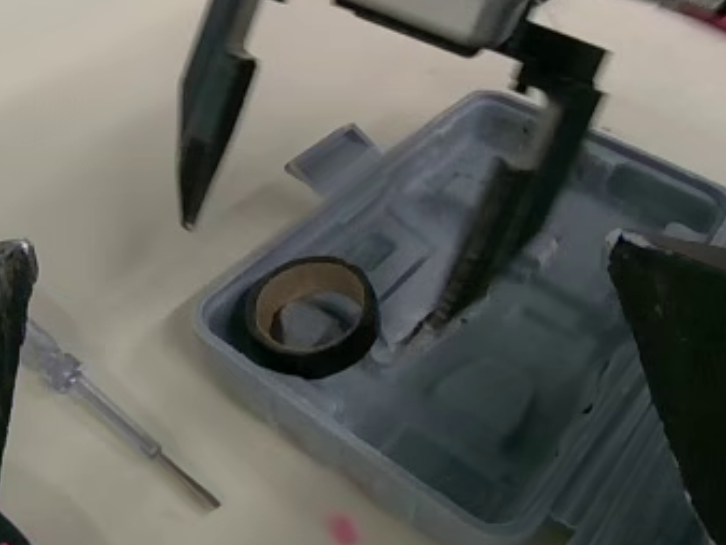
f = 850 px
Along the viewing direction, how far away is the tape roll at [317, 317]? Close to 285 millimeters.
camera distance: the spot at pixel [201, 87] less than the spot at pixel [201, 369]? yes
From the camera, how far is the spot at pixel [692, 382]? It's roughly 93 millimeters from the lens.
